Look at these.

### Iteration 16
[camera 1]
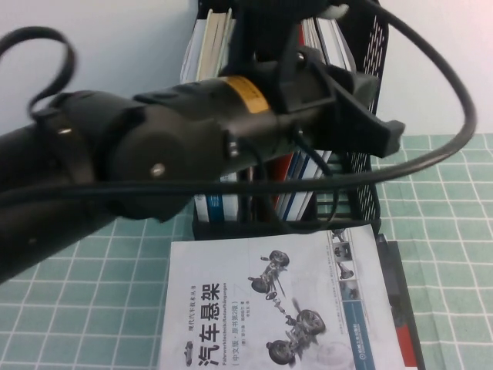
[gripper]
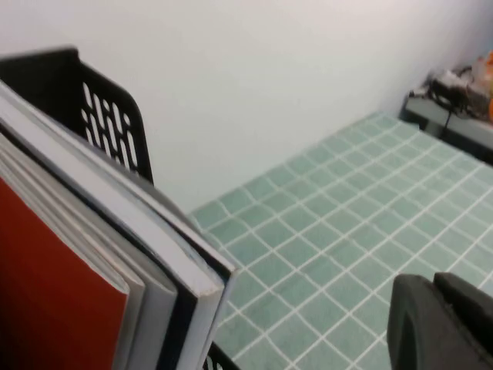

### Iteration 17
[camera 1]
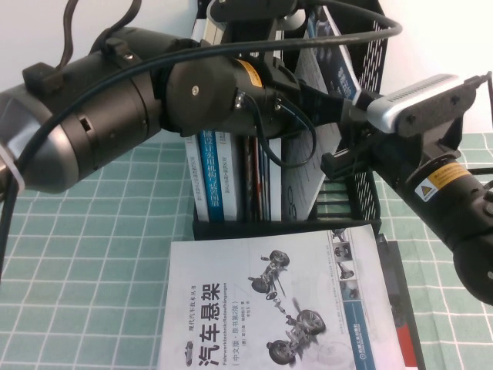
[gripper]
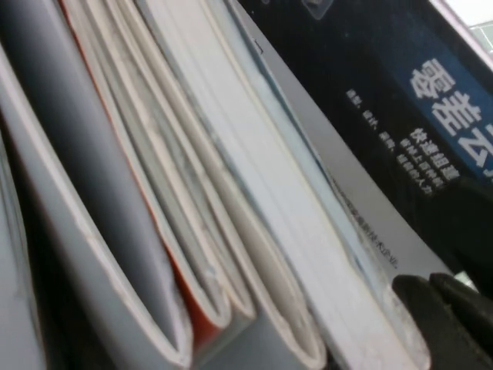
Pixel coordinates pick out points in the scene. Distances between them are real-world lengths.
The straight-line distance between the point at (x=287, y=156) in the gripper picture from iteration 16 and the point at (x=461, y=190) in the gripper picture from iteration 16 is 0.318 m.
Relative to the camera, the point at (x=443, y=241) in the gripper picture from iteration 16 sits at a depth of 0.722 m.
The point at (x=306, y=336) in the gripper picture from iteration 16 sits 0.537 m from the camera.
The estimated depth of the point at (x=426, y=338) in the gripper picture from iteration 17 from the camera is 0.085 m.
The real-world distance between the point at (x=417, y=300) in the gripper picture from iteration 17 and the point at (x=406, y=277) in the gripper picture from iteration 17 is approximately 0.013 m.
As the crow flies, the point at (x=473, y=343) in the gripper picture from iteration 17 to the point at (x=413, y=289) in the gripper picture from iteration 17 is 0.022 m.
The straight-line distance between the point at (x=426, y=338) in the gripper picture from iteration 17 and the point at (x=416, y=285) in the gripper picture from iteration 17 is 0.022 m.
